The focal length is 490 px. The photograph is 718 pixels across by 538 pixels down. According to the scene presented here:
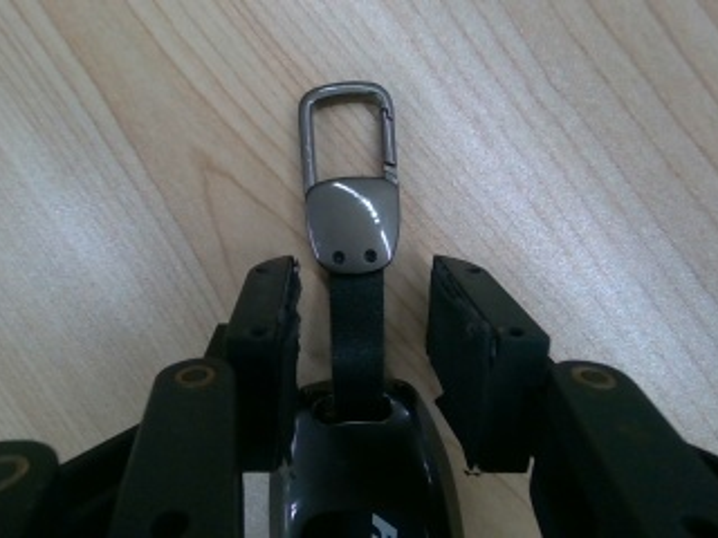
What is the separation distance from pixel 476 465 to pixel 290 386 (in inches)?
1.25

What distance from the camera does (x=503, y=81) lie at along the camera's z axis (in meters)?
0.113

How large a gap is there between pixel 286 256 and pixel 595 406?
2.73 inches

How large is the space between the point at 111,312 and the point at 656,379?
13.0 centimetres

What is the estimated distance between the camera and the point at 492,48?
113mm

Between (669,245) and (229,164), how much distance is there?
0.336ft

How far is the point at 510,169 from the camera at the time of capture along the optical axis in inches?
4.49

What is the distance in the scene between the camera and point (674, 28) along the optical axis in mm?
112

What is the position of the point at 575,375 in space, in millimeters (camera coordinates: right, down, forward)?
(30, 15, 69)

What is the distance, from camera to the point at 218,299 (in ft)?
0.379

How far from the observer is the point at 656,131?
4.47 inches

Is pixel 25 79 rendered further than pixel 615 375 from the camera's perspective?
Yes

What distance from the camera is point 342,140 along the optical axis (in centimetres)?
11.4

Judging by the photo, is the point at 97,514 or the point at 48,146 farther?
the point at 48,146

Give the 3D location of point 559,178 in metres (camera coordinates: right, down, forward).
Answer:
(0.045, -0.021, 0.114)

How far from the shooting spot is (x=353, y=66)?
0.370ft

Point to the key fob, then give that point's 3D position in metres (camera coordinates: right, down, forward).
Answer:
(357, 238), at (0.000, -0.007, 0.105)

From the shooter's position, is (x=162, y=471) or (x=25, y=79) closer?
(x=162, y=471)
